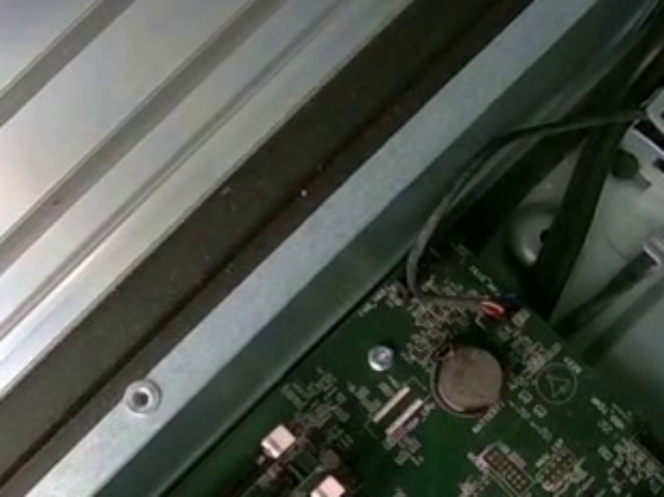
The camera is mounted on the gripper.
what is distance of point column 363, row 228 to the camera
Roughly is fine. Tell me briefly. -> It's 12cm away.
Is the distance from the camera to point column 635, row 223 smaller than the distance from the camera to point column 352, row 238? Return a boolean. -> False
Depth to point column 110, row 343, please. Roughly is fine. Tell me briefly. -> Point column 110, row 343 sits about 12cm away.
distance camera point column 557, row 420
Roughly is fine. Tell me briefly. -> Close to 26cm.
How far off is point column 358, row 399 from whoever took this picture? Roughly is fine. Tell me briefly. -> That's 26cm.
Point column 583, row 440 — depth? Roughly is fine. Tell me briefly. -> Approximately 26cm.
